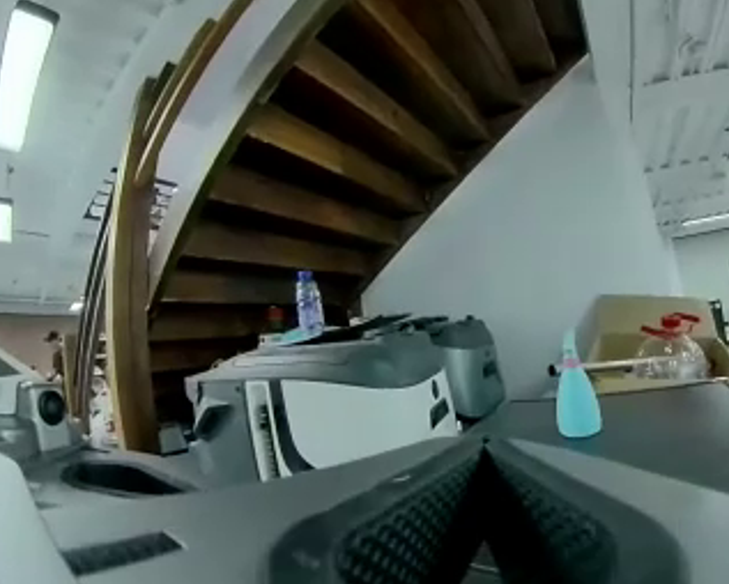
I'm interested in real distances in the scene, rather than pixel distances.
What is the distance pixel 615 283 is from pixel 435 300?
3.450 ft

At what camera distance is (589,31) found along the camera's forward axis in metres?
1.178

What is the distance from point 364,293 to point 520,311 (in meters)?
1.049

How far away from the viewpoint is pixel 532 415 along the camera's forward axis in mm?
732

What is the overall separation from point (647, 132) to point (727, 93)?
103.8 cm

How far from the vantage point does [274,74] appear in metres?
1.020

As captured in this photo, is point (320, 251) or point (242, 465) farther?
point (320, 251)

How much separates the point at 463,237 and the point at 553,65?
1.144 m

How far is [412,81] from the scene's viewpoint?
1.354 m

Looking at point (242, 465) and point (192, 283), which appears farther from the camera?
point (192, 283)

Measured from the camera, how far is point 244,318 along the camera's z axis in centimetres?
213.8

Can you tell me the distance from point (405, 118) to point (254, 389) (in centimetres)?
132.0

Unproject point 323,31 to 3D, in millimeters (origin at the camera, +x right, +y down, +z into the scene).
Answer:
(-212, -920, 1110)

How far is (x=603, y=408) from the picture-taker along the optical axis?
63.0 centimetres

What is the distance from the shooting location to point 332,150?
147.8 cm

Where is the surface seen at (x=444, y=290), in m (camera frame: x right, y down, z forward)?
(0.466, -0.004, 2.022)

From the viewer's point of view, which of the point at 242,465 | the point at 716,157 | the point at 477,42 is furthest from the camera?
the point at 716,157

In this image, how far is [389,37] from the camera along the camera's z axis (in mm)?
1110

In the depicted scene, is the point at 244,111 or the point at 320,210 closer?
the point at 244,111

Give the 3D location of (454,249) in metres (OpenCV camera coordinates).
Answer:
(0.515, -0.250, 1.984)

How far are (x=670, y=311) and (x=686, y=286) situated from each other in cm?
492.6

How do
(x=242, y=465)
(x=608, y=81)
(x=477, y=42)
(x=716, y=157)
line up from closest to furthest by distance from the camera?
1. (x=242, y=465)
2. (x=477, y=42)
3. (x=608, y=81)
4. (x=716, y=157)

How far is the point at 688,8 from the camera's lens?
0.981m
